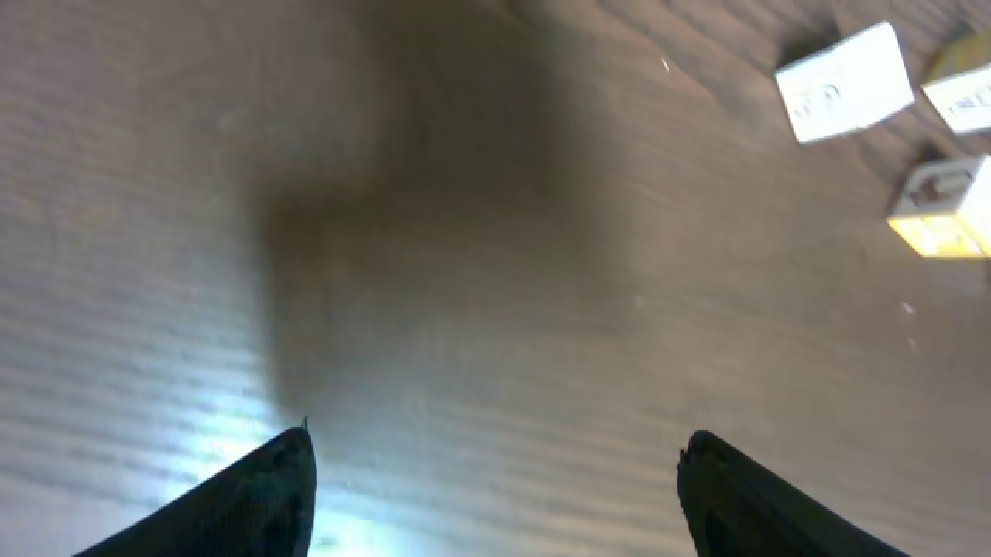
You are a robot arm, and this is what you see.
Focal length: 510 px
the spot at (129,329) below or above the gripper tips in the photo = above
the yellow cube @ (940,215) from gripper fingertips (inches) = 8.8
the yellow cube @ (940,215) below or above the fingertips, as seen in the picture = above
